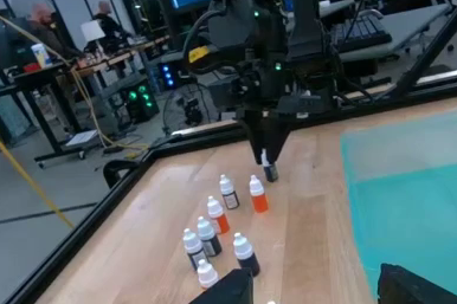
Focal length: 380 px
Q: How far is the orange bottle at (x=256, y=187) beyond where the jaws currently end, along the gripper axis?
A. 38.0 centimetres
B. 69.8 centimetres
C. 11.2 centimetres
D. 20.7 centimetres
A: A.
Q: The orange bottle at (x=256, y=187), left of the hand or right of it?
A. left
B. right
A: A.
